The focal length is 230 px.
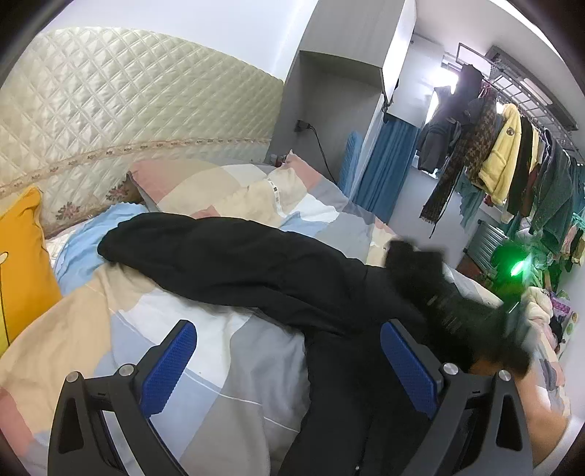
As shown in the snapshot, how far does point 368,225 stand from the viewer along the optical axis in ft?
2.75

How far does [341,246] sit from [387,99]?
1347 mm

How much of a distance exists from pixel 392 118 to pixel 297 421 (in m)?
2.28

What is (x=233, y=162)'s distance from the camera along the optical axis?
0.70 metres

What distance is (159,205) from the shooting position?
1.472 feet

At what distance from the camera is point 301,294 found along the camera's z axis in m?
0.32

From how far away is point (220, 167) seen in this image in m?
0.61

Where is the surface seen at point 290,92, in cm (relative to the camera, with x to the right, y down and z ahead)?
(0.9, -91.7, 102.0)

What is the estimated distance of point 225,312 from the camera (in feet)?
1.02

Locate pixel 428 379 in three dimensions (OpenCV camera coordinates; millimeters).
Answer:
(49, 44, 59)

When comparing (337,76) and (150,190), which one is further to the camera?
(337,76)

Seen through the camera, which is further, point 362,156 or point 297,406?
point 362,156

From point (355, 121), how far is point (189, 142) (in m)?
1.06

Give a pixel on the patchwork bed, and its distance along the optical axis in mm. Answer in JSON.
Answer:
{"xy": [234, 370], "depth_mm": 229}

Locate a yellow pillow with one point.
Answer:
[22,256]

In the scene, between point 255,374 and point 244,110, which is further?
point 244,110

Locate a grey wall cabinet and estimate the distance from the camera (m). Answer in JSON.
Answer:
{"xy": [340, 95], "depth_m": 1.163}

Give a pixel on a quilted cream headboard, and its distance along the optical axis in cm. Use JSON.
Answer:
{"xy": [121, 121], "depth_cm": 37.2}

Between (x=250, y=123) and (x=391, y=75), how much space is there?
99.9cm

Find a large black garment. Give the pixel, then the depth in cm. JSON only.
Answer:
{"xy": [278, 271], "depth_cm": 33.1}

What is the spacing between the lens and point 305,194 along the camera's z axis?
2.710ft

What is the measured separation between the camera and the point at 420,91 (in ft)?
4.54
